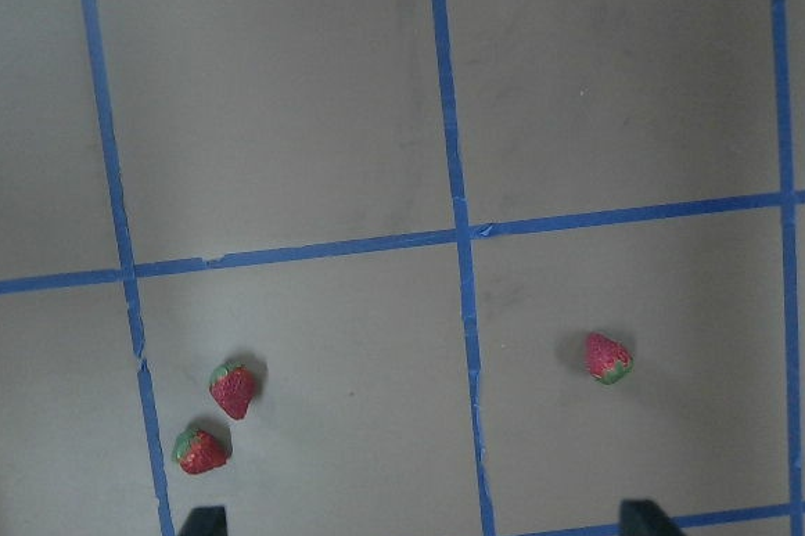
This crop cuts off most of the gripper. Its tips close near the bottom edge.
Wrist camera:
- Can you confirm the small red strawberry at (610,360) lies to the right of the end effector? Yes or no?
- Yes.
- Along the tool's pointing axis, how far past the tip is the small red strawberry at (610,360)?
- 11.3 in.
